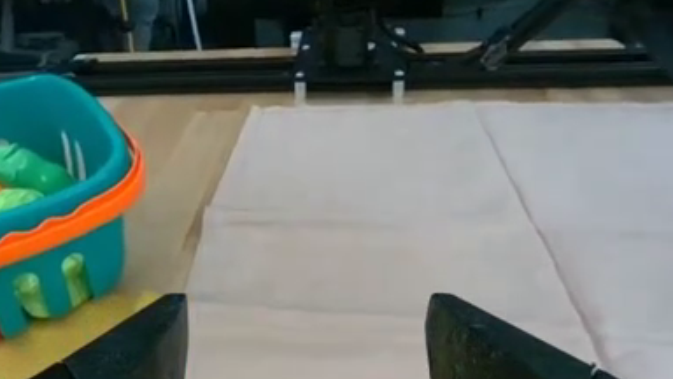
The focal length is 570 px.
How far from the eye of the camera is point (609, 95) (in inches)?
24.65

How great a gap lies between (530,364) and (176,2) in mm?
951

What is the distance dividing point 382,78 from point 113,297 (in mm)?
395

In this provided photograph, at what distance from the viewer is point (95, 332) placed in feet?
1.008

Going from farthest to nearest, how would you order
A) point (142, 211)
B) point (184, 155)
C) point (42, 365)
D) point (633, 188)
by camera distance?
point (184, 155) → point (633, 188) → point (142, 211) → point (42, 365)

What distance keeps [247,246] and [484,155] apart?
230 millimetres

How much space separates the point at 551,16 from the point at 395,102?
0.173 meters

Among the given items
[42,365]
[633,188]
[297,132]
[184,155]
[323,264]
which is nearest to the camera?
[42,365]

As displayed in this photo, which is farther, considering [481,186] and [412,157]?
[412,157]

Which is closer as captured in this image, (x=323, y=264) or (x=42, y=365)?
(x=42, y=365)

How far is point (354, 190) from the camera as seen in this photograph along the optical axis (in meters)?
0.453

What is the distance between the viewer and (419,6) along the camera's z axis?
0.881 m

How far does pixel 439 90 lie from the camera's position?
0.642m

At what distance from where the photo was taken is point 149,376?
0.077 meters

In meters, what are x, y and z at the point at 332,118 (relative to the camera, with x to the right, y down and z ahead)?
(-0.006, -0.070, 0.578)

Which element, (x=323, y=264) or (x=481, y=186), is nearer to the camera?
(x=323, y=264)

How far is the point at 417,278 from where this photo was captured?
1.176 ft

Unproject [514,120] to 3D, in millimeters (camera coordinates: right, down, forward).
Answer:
(167, -65, 573)

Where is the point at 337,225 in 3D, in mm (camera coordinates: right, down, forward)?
(-1, 26, 410)

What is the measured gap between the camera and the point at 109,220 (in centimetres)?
30.6

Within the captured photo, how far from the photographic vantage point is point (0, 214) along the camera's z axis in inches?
9.96

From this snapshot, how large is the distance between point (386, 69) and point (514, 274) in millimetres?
332

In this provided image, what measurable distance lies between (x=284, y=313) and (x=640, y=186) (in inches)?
11.76
